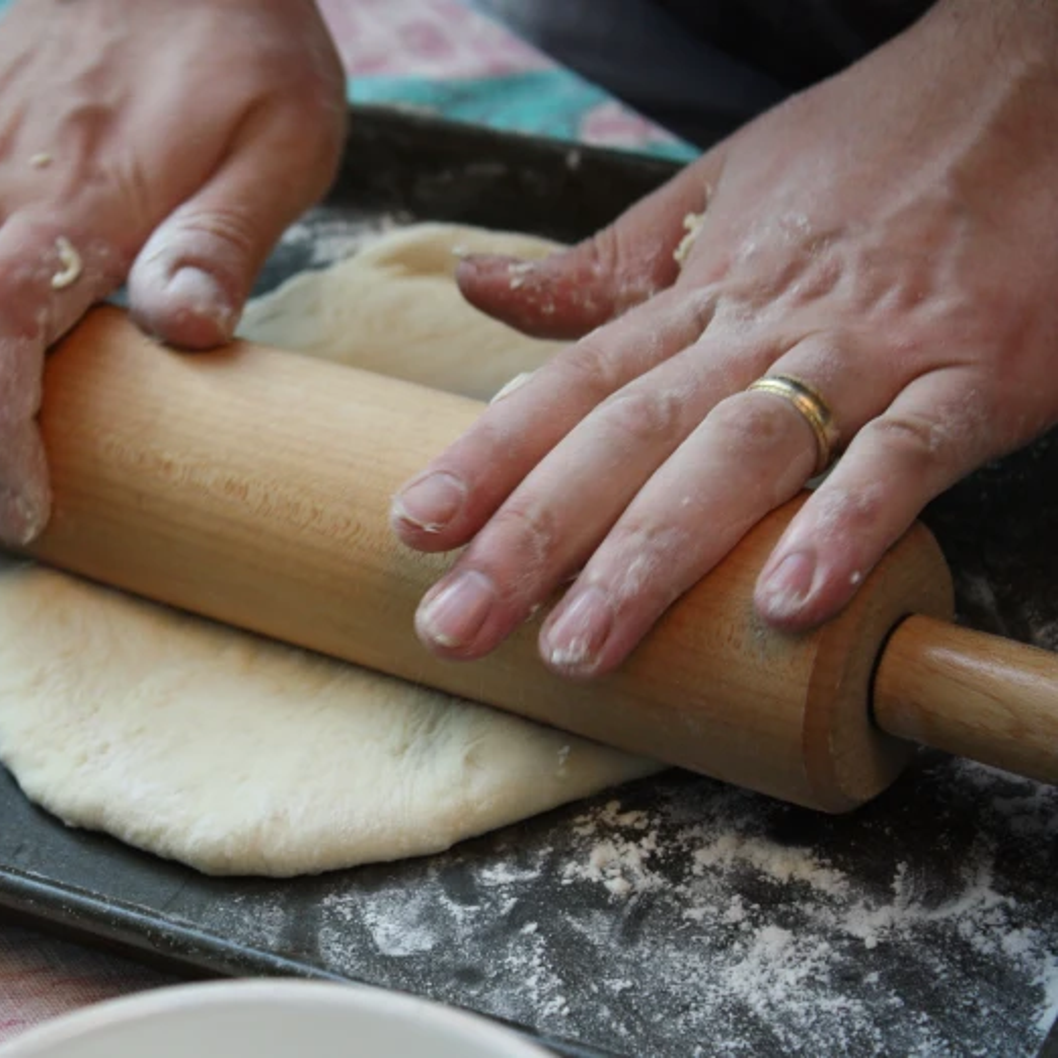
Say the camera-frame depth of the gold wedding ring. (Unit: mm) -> About 547 millimetres from the camera.
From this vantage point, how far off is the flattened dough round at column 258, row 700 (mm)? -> The camera is 597 millimetres from the flattened dough round at column 258, row 700.
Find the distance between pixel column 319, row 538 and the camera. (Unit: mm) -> 574 millimetres.
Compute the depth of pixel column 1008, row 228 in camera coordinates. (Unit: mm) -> Estimated at 577 millimetres.
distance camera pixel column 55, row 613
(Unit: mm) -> It's 623 millimetres away.
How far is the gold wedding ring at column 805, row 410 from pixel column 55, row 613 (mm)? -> Roughly 189 millimetres in a straight line.
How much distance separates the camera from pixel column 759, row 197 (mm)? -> Estimated at 600 millimetres.
